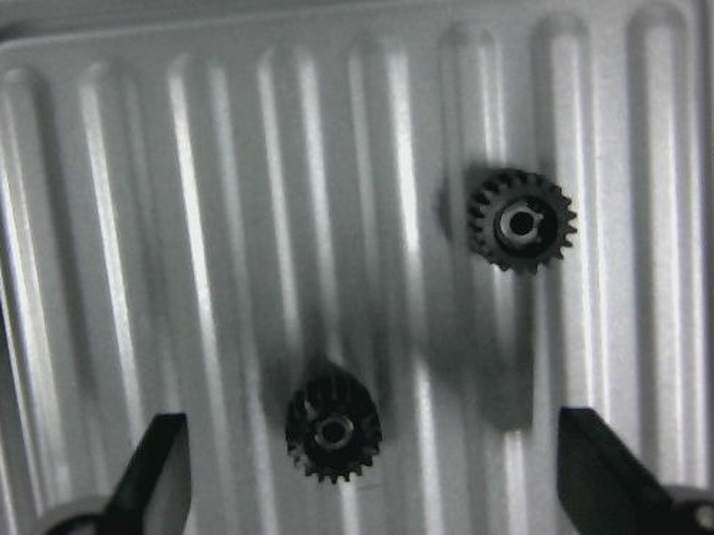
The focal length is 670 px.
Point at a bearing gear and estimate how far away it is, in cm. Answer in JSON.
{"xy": [520, 215], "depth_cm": 14.2}
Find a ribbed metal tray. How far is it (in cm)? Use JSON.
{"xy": [184, 144], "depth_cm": 15.4}
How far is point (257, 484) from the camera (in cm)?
16.4
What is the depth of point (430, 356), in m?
0.156
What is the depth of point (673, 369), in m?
0.152
